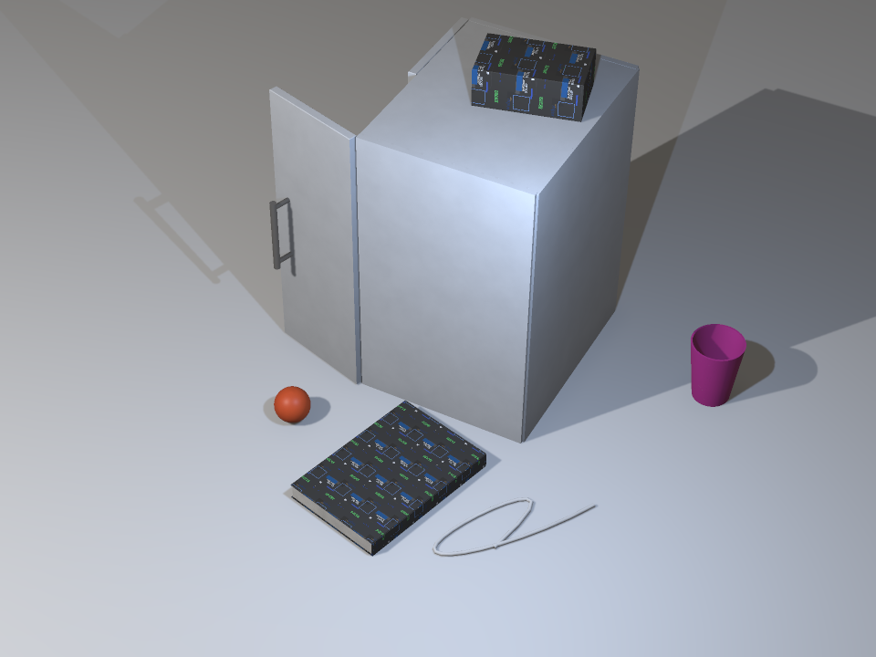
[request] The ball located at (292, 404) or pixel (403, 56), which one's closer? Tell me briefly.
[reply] The ball located at (292, 404), I think.
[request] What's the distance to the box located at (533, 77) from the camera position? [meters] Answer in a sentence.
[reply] It's about 2.51 m away.
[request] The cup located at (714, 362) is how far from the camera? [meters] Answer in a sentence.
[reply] I'd estimate 2.72 m.
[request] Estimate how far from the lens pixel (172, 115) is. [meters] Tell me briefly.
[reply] About 3.37 m from the camera.
